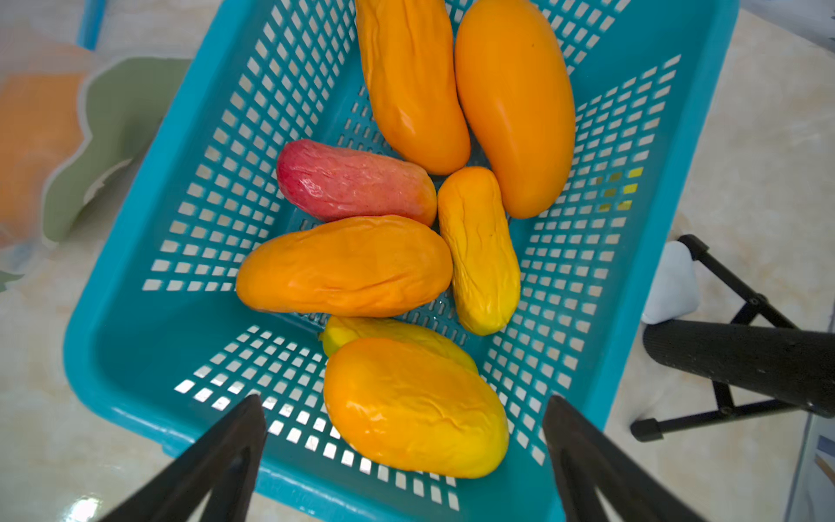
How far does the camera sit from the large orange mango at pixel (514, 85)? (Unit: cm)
20.0cm
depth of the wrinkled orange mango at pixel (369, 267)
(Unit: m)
0.178m
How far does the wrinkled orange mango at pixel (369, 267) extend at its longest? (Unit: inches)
5.5in
